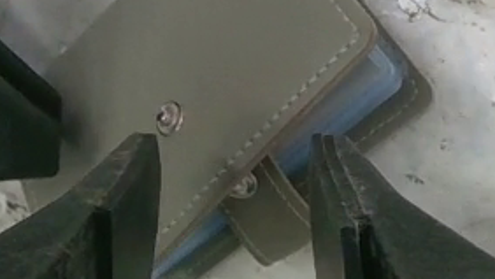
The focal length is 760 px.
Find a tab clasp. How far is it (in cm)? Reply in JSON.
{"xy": [272, 223], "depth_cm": 19.1}
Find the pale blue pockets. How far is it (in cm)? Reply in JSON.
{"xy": [367, 90], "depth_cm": 19.5}
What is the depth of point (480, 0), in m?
0.20
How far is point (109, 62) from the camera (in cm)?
21.0
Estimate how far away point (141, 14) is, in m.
0.21
